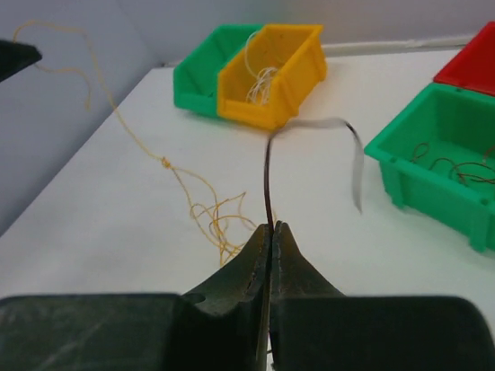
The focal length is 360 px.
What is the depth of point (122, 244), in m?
0.51
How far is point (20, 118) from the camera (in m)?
0.66
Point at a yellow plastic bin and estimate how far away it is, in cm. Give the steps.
Position in the image: (286, 48)
Edges: (219, 75), (324, 78)
Span in pixels = √((324 − 219)² + (78 − 75)²) = 105 px
Real span ≈ 17.1 cm
Depth = focal length × real span / span in pixels = 360 × 17.1 / 105 = 58.6 cm
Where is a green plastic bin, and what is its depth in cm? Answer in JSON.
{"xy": [196, 74], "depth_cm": 65.9}
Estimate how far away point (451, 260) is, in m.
0.34
